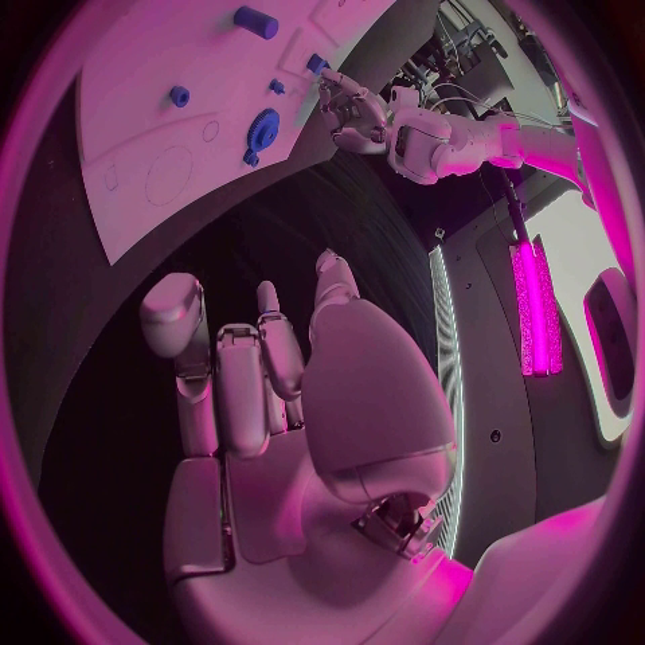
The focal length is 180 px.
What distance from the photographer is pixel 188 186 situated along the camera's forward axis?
164 mm

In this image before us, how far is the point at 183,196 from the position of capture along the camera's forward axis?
167mm

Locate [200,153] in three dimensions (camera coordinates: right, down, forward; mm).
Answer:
(-132, -153, 146)

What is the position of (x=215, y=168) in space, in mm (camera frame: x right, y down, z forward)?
(-134, -162, 184)

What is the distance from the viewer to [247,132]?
182 mm

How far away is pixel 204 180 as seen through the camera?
0.183 metres

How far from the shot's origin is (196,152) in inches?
5.50

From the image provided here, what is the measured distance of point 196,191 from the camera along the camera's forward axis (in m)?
0.182

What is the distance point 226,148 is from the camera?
174mm

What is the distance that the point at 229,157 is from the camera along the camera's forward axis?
0.624 ft

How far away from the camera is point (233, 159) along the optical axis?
199 millimetres
